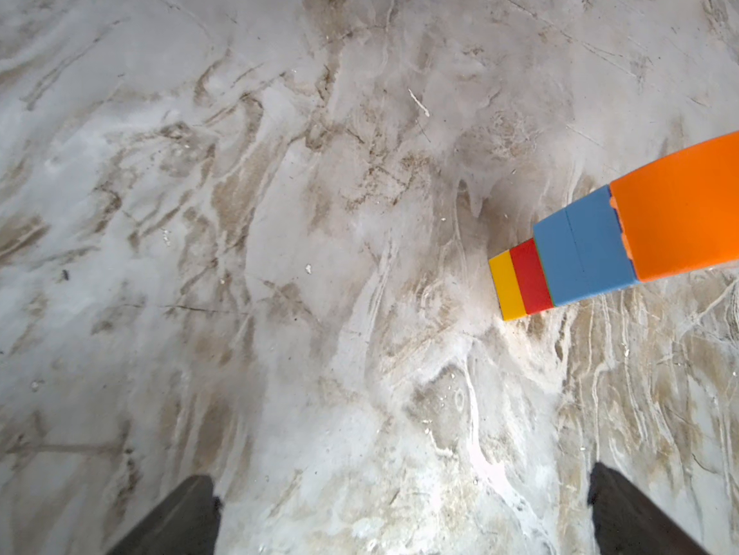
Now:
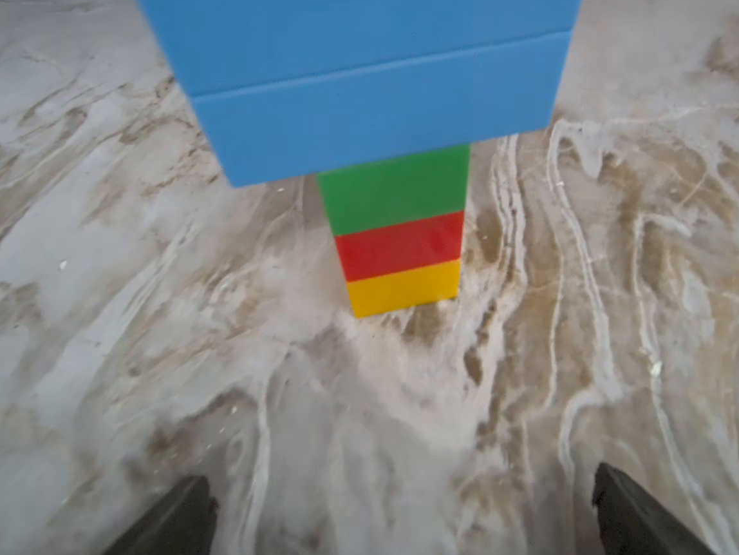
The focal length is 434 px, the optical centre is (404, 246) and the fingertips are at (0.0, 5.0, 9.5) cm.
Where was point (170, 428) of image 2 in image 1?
[422, 388]
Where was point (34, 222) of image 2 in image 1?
[266, 224]
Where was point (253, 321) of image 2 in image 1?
[450, 321]
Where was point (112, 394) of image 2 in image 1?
[381, 368]
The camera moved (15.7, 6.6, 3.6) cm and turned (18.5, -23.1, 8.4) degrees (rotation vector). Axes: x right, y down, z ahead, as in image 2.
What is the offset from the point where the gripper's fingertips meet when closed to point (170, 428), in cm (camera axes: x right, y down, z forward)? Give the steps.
In image 1: (422, 388)
Lens distortion: small
With the camera's turn undone = (422, 388) rotated by (-18.5, 23.1, -8.4) degrees = (678, 583)
Parallax in x = 678 - 170 = 508 px
Pixels from centre = 678 - 404 = 274 px
Depth = (focal length · move right - pixels from centre · move ahead) / parallax = (434 · 15.7 - 274 · 3.6) / 508 = (6813.8 - 986.4) / 508 = 5827.4 / 508 = 11.5 cm
Right of the camera ≈ -6.2 cm
Down from the camera ≈ 4.5 cm
Offset = (right, down, depth) - fingertips = (-6.2, 4.5, 11.5) - (0.0, 5.0, 9.5) = (-6.2, -0.5, 2.0) cm
Would the fingertips close on that exact spot? no
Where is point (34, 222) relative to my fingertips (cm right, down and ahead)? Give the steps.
In image 1: (266, 224)
Lens distortion: small
With the camera's turn undone = (266, 224) rotated by (-18.5, 23.1, -8.4) degrees = (453, 374)
Parallax in x = 453 - 34 = 419 px
Pixels from centre = 453 - 404 = 49 px
Depth = (focal length · move right - pixels from centre · move ahead) / parallax = (434 · 15.7 - 49 · 3.6) / 419 = (6813.8 - 176.4) / 419 = 6637.4 / 419 = 15.8 cm
Right of the camera = (x - centre x) · depth / focal length = (34 - 404) · 15.8 / 434 = -13.5 cm
Down from the camera = (y - centre y) · depth / focal length = (222 - 246) · 15.8 / 434 = -0.9 cm
Offset = (right, down, depth) - fingertips = (-13.5, -0.9, 15.8) - (0.0, 5.0, 9.5) = (-13.5, -5.9, 6.3) cm
Would the fingertips close on that exact spot? no
